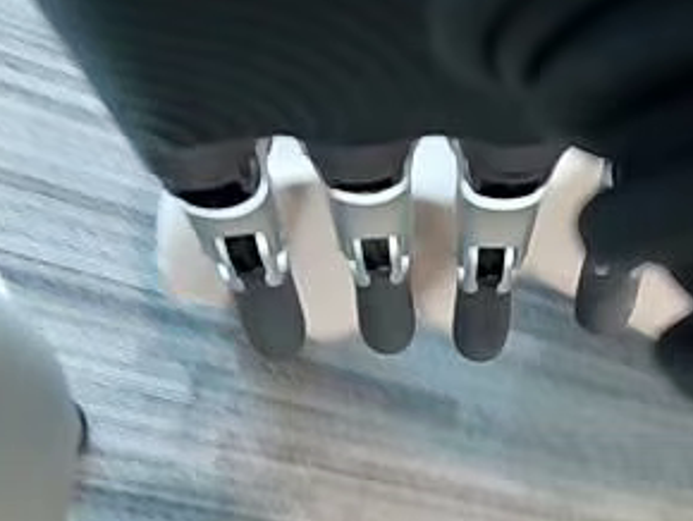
> Can you tell how much farther the camera is from the point at [486, 225] than from the point at [615, 249]?
0.086m.
> Can you tell how much farther the camera is from the point at [600, 493] than from the point at [338, 142]?
0.427m.
> Can you tell how much farther the camera is from the point at [151, 476] than from the point at [278, 60]?
0.384m.
> i need the depth for the point at [507, 383]
0.525m.
